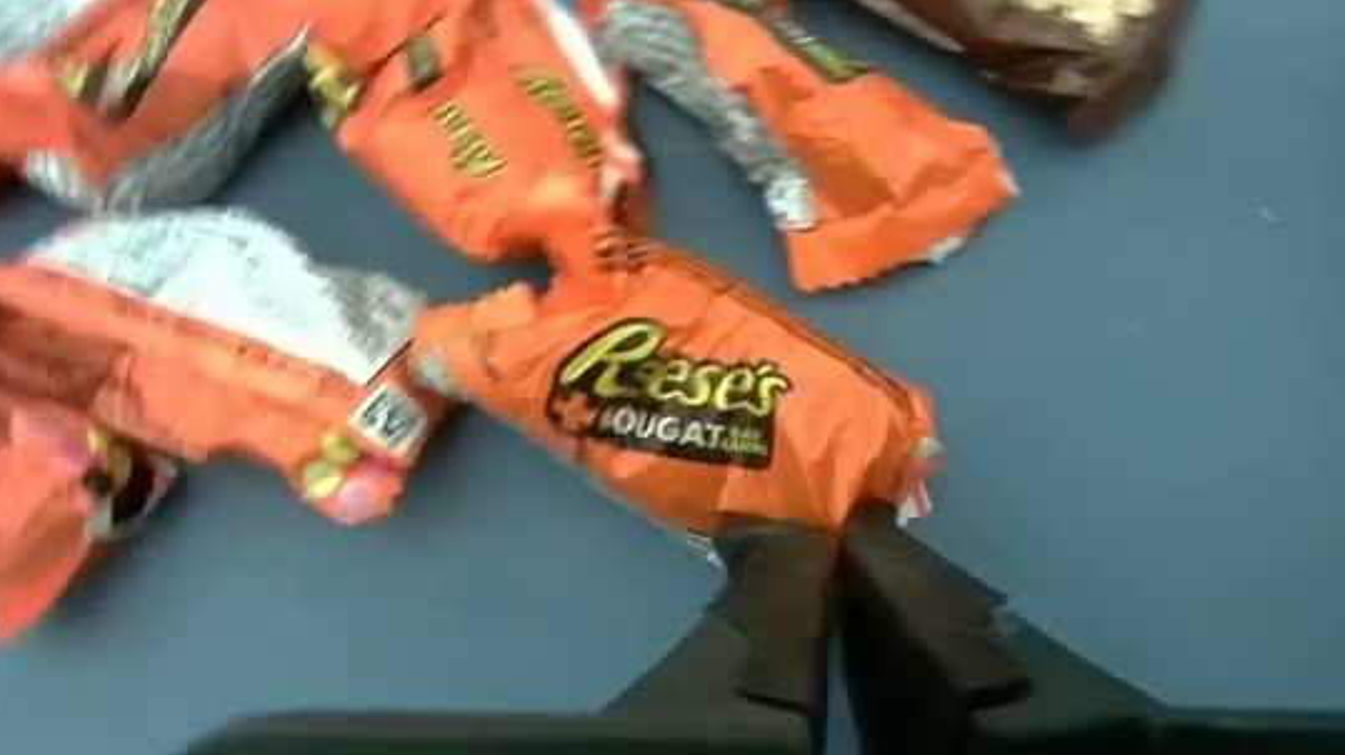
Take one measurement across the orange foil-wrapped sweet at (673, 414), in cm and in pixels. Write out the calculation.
Actual size ~ 3.2 cm
Edge pixels: (625, 498), (747, 288)
Apparent size = sqrt((747 - 625)**2 + (498 - 288)**2) = 243 px
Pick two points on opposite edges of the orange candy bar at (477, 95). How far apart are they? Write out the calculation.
Actual size ~ 3.9 cm
Edge pixels: (336, 135), (596, 63)
Apparent size = sqrt((596 - 336)**2 + (135 - 63)**2) = 270 px
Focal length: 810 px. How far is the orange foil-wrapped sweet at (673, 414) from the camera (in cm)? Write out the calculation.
Distance = focal length * actual size / apparent size = 810 * 3.2 / 243 = 10.7 cm
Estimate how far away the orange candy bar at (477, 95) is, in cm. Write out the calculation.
Distance = focal length * actual size / apparent size = 810 * 3.9 / 270 = 11.7 cm
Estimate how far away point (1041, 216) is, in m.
0.12
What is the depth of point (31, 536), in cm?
10.9
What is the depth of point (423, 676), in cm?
11.0
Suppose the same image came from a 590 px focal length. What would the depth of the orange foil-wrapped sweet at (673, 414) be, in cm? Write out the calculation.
Distance = focal length * actual size / apparent size = 590 * 3.2 / 243 = 7.8 cm
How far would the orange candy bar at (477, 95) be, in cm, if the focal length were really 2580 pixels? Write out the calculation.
Distance = focal length * actual size / apparent size = 2580 * 3.9 / 270 = 37.3 cm
